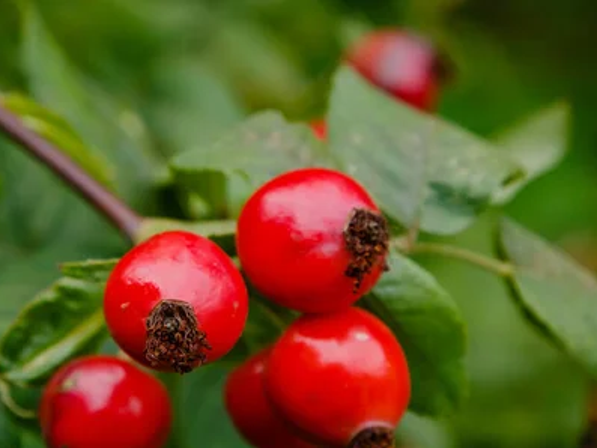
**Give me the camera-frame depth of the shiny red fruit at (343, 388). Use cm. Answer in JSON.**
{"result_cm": 16.0}

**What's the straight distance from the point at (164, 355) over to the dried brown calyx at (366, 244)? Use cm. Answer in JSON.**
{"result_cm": 2.4}

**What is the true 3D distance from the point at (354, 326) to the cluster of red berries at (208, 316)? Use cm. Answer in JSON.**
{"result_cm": 1.8}

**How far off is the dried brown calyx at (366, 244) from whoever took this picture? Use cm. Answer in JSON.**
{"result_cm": 15.6}

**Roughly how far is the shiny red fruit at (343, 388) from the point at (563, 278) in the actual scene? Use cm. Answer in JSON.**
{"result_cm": 4.2}

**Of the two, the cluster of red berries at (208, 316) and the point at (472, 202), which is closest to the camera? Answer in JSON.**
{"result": "cluster of red berries at (208, 316)"}

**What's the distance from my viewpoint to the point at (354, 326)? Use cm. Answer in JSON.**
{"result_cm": 16.2}

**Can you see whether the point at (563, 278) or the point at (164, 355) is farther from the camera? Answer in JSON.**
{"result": "point at (563, 278)"}

